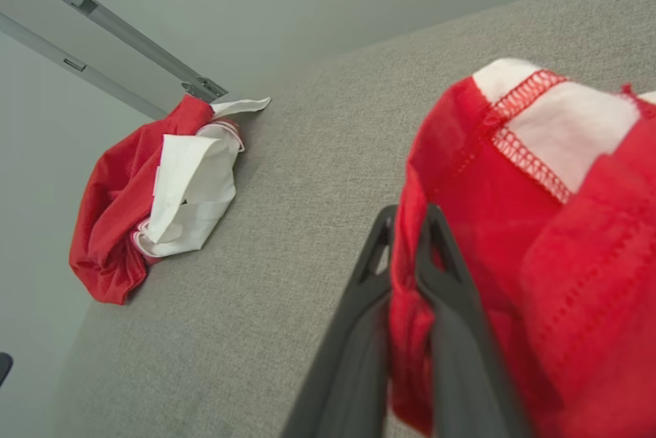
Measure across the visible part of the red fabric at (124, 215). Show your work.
Real size ≈ 17.1 cm
Opposite edges: (93, 296), (161, 120)
Apparent size = √((161 - 93)² + (296 - 120)²) = 189 px
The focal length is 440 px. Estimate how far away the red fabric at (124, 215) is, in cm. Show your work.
Depth = focal length × real size / apparent size = 440 × 17.1 / 189 = 39.8 cm
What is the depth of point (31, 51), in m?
0.696
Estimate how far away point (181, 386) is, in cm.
27.8
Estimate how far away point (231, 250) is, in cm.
30.9
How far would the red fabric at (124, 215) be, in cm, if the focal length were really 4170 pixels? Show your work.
Depth = focal length × real size / apparent size = 4170 × 17.1 / 189 = 377.3 cm
